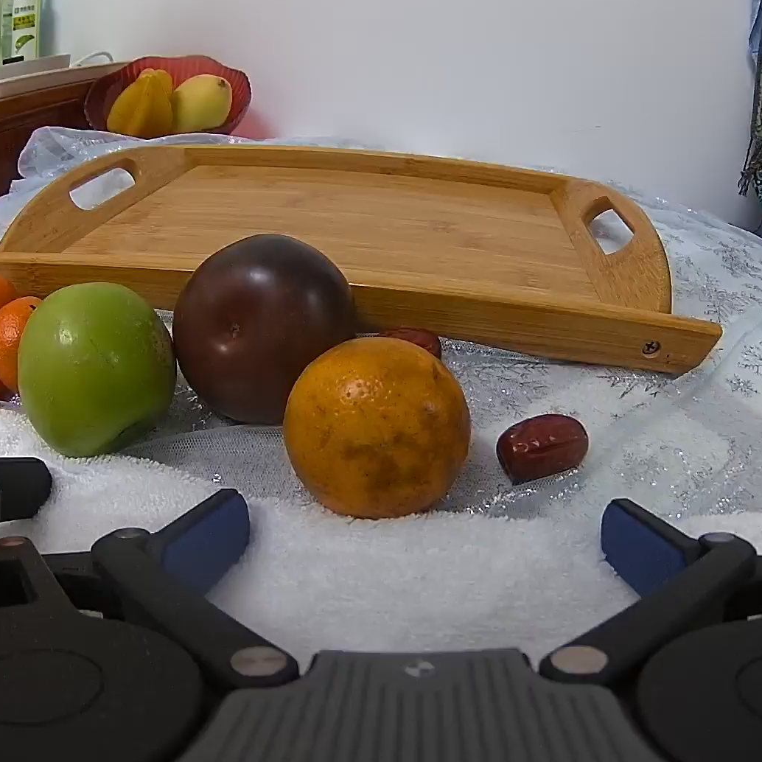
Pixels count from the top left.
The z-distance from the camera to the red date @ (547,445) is 16.8 cm.
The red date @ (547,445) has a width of 2.0 cm.
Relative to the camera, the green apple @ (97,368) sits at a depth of 14.3 cm.
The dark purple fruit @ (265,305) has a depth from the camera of 16.3 cm.
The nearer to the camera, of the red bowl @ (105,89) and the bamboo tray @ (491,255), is the bamboo tray.
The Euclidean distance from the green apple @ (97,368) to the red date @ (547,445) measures 14.0 cm.
